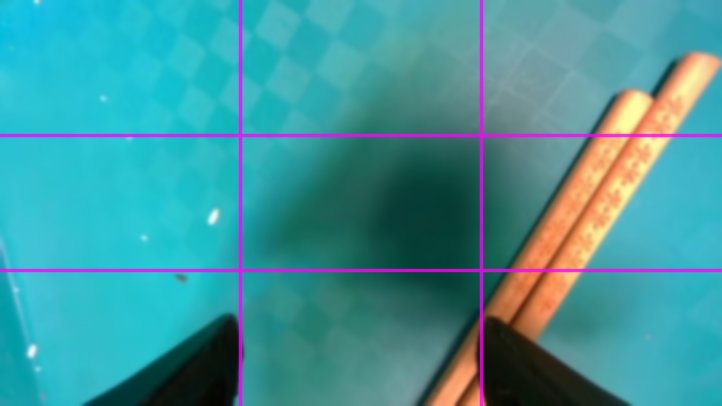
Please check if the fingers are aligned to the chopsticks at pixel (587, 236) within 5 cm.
no
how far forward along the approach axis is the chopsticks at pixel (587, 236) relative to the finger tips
1.6 cm
